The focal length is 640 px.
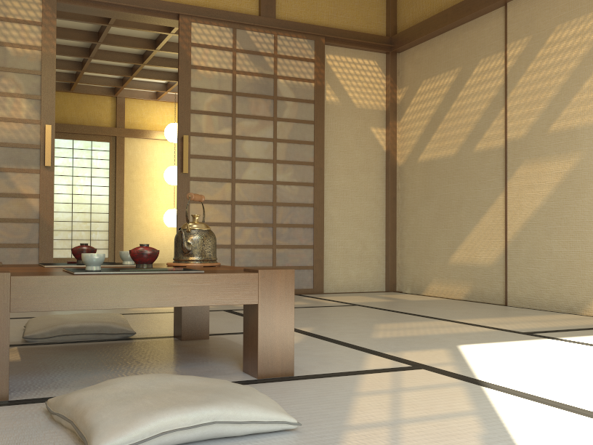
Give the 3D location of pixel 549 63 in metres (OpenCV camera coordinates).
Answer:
(1.72, -1.08, 4.50)

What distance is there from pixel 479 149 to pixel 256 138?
179 cm

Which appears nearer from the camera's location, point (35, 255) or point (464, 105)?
point (35, 255)

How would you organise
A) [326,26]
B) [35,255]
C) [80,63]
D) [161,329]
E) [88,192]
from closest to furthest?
[161,329] < [35,255] < [326,26] < [80,63] < [88,192]

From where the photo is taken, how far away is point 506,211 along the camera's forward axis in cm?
481

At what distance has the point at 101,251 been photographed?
34.9 ft

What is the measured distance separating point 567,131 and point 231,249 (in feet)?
8.62

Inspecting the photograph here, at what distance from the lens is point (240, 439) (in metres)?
1.42

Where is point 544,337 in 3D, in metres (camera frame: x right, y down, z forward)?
(1.17, 0.54, 3.11)

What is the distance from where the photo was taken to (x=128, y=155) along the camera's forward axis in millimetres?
10876

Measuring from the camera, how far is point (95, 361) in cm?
231

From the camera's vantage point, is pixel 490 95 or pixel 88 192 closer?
pixel 490 95

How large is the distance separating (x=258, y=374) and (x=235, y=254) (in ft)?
10.7

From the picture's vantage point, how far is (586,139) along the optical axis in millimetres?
4216

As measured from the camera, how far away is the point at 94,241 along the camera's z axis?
417 inches

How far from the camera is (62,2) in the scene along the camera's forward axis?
476 cm

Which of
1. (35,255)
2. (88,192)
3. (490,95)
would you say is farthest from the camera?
(88,192)

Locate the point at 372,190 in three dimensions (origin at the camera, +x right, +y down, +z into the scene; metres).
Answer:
(0.70, -0.29, 6.01)

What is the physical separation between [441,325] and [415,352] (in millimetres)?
932

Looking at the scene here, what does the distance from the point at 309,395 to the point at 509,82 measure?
367cm

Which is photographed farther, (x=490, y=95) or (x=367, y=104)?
(x=367, y=104)

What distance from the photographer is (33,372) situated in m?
2.10

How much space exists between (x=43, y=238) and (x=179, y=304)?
306 centimetres
